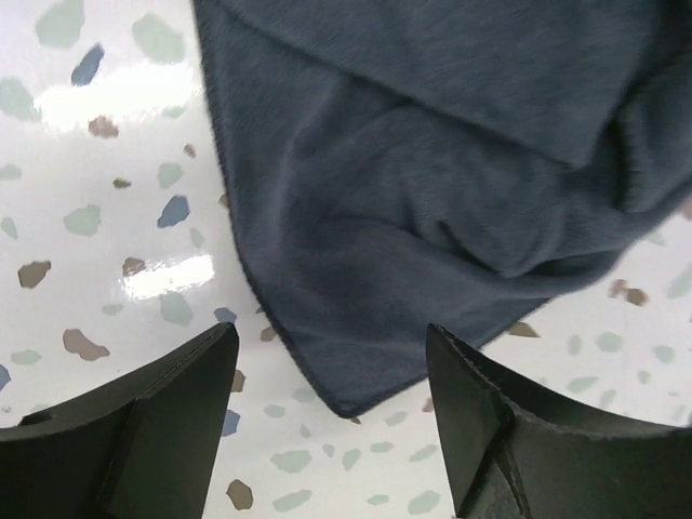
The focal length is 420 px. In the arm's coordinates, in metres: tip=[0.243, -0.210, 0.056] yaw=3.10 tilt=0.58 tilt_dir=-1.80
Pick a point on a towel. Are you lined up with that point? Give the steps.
Towel: at (433, 184)
Going straight down, the gripper lands at: (322, 295)
Offset right in the image ≈ 0.045 m
Offset up in the image ≈ 0.049 m
Image right, in the arm's axes = (cos(yaw), sin(yaw)) = (cos(3.10), sin(3.10)) = (-0.999, 0.042)
Image up, in the arm's axes = (-sin(yaw), cos(yaw)) = (-0.042, -0.999)
Move = offset right × image right + offset up × image up = 0.045 × (-0.999, 0.042) + 0.049 × (-0.042, -0.999) = (-0.047, -0.047) m
New position = tip + move = (0.243, -0.210) + (-0.047, -0.047) = (0.196, -0.257) m
Distance to move = √((-0.047)² + (-0.047)²) = 0.066 m
Lined up (within 0.02 m)? 0.066 ≥ 0.02, so no
